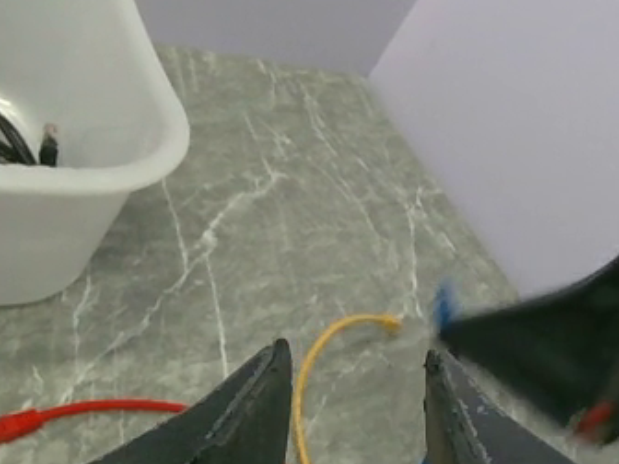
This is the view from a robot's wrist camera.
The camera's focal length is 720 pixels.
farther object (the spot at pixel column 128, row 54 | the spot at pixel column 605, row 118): The spot at pixel column 605, row 118
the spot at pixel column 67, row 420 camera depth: 45.0 centimeters
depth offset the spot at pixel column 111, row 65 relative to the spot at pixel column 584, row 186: -24.9 centimeters
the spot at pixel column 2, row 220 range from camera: 39.7 centimeters
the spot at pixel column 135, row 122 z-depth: 49.7 centimeters
